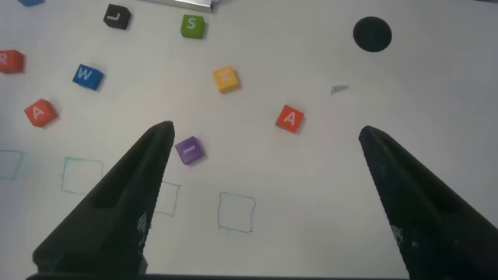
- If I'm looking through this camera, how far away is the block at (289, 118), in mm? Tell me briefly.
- The block at (289, 118) is at a depth of 355 mm.
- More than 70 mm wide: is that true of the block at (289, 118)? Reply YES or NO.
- NO.
